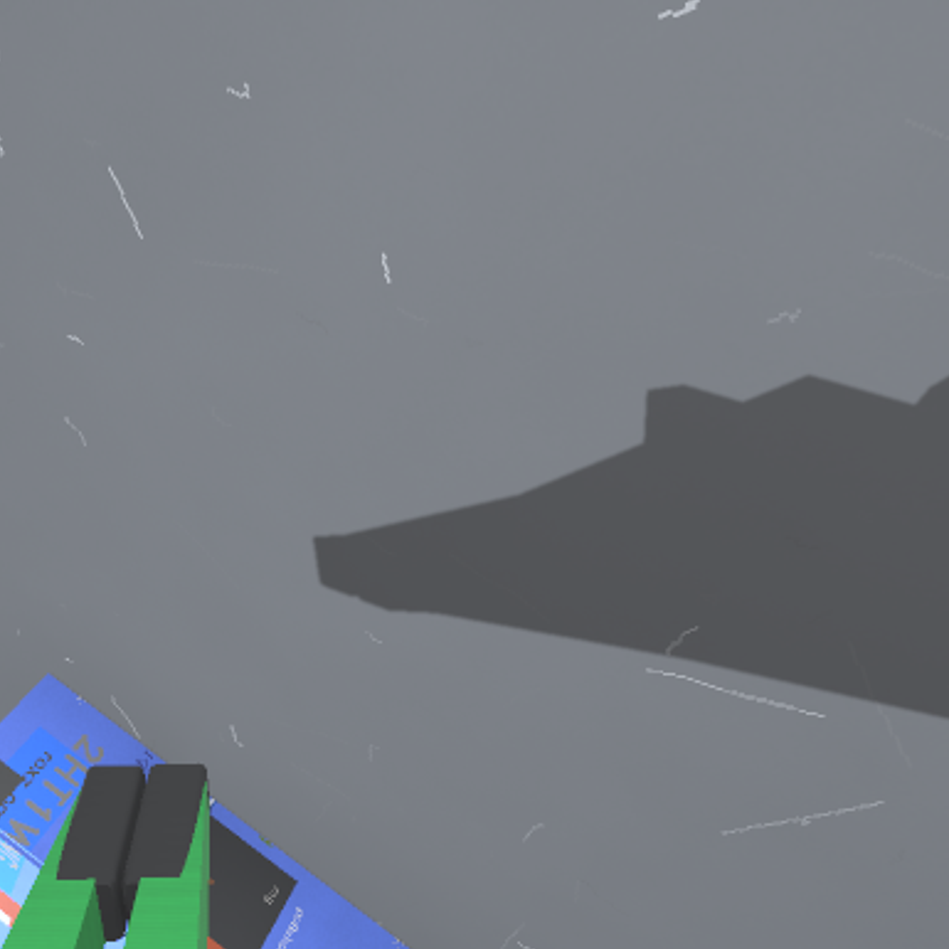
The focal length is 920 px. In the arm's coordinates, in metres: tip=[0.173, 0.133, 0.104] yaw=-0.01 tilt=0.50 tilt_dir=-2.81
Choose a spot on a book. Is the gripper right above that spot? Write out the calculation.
Book: pixel (269, 930)
Going straight down, the gripper lands at: (312, 575)
Offset right in the image ≈ -0.005 m
Offset up in the image ≈ -0.098 m
Image right, in the arm's axes = (cos(yaw), sin(yaw)) = (cos(-0.01), sin(-0.01)) = (1.000, -0.010)
Image up, in the arm's axes = (-sin(yaw), cos(yaw)) = (0.010, 1.000)
Move = offset right × image right + offset up × image up = -0.005 × (1.000, -0.010) + (-0.098) × (0.010, 1.000) = (-0.006, -0.098) m
New position = tip + move = (0.173, 0.133) + (-0.006, -0.098) = (0.167, 0.035) m
Distance to move = √((-0.006)² + (-0.098)²) = 0.098 m
Lined up (within 0.02 m)? 0.098 ≥ 0.02, so no
